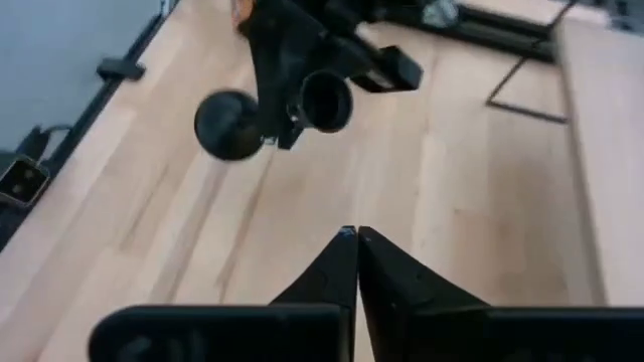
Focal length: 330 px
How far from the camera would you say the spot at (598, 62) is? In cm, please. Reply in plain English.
From the lens, the spot at (598, 62) is about 33.4 cm away.
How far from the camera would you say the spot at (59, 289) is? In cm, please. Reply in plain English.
From the lens, the spot at (59, 289) is about 32.4 cm away.
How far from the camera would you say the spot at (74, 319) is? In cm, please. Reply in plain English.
From the lens, the spot at (74, 319) is about 31.4 cm away.
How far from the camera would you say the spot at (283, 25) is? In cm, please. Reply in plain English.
From the lens, the spot at (283, 25) is about 18.6 cm away.
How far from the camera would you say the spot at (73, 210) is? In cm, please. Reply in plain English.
From the lens, the spot at (73, 210) is about 35.9 cm away.
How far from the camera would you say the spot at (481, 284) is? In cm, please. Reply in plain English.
From the lens, the spot at (481, 284) is about 36.8 cm away.
